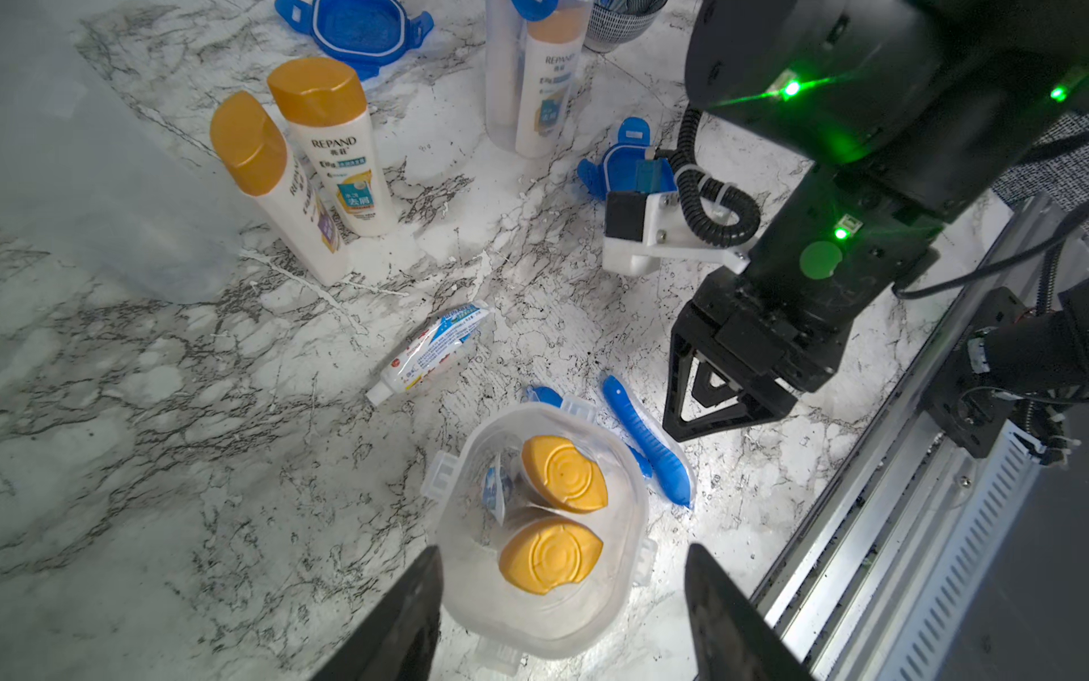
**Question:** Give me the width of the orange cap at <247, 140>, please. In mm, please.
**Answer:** Approximately 28 mm.

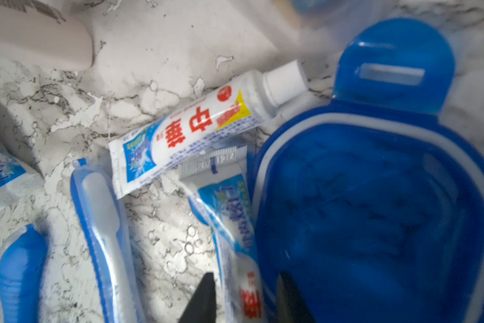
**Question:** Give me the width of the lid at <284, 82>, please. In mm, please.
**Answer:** Approximately 14 mm.

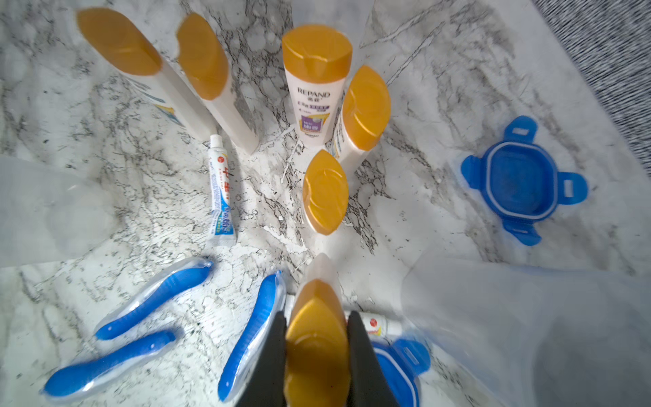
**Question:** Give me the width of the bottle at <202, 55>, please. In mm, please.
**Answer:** Approximately 22 mm.

